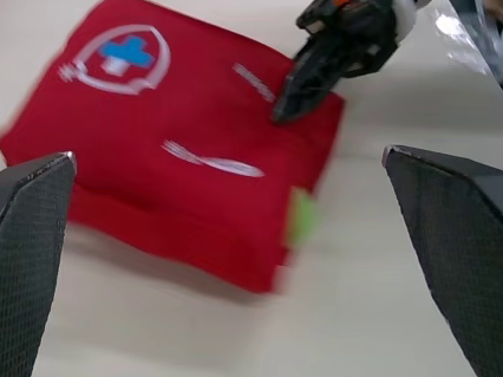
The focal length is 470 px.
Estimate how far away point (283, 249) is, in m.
0.23
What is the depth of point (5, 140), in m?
0.27
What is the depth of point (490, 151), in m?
0.30
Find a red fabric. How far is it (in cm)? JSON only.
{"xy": [156, 187], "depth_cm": 23.4}
